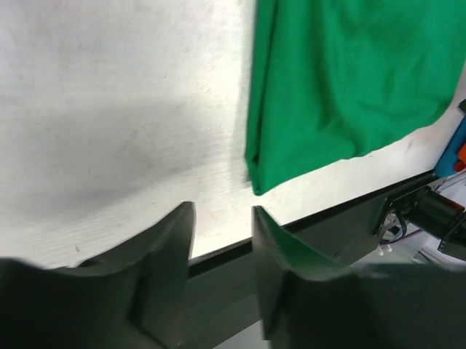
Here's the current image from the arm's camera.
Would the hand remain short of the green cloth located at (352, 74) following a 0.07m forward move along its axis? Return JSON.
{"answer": true}
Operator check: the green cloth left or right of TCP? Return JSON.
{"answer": "right"}
